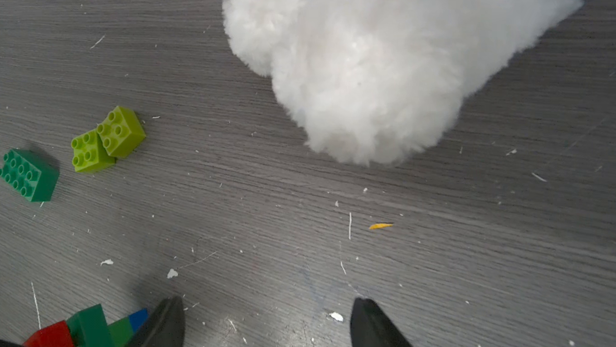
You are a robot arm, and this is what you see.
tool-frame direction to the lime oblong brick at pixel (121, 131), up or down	down
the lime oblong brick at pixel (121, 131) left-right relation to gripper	left
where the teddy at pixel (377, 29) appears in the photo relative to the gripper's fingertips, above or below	above
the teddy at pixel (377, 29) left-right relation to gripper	right
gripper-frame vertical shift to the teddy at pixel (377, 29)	76 millimetres up
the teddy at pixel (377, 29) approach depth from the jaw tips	22 millimetres
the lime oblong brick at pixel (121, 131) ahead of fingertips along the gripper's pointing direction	182 millimetres
